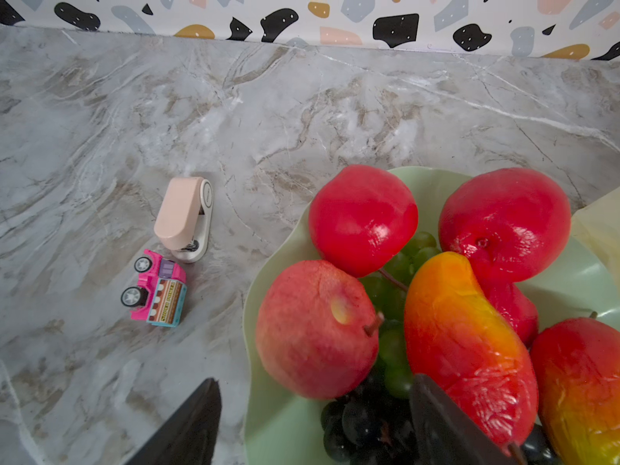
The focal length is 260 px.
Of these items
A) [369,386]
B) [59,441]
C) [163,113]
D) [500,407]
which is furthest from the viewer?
[163,113]

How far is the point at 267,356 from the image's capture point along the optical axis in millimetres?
117

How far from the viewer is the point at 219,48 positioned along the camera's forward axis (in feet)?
1.058

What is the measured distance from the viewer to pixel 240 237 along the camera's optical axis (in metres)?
0.228

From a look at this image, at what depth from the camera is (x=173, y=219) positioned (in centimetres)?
19.1

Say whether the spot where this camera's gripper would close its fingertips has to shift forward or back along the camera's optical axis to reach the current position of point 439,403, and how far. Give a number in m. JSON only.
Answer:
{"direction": "back", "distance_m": 0.019}

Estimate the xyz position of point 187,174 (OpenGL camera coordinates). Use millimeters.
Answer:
(-117, 52, -253)

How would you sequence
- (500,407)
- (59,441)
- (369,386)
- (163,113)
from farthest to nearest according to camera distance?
1. (163,113)
2. (59,441)
3. (369,386)
4. (500,407)

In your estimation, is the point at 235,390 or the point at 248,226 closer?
the point at 235,390

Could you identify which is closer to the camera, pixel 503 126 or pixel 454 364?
pixel 454 364

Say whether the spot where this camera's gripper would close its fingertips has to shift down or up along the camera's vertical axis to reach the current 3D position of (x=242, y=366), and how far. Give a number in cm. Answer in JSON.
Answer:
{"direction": "down", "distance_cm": 3.9}

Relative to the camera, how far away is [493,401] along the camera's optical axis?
9.2cm

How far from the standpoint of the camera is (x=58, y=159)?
0.257m

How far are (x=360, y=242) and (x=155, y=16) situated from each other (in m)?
0.396

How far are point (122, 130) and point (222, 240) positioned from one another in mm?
162

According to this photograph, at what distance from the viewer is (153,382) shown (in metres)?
0.185

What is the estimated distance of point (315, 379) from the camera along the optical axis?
0.110 m

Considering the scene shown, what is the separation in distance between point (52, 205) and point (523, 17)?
0.543 meters

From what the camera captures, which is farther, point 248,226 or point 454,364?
point 248,226

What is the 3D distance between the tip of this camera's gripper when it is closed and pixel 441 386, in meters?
0.052

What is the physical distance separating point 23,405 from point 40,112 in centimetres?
26.2

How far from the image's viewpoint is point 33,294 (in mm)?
207

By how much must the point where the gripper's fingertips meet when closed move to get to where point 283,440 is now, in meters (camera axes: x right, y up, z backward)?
(-0.015, -0.045, -0.035)

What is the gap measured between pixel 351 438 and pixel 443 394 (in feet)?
0.220

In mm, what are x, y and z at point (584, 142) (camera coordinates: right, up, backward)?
(294, 90, -276)

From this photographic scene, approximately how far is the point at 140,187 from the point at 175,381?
163 mm

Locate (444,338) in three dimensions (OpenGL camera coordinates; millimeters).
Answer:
(57, -42, -108)
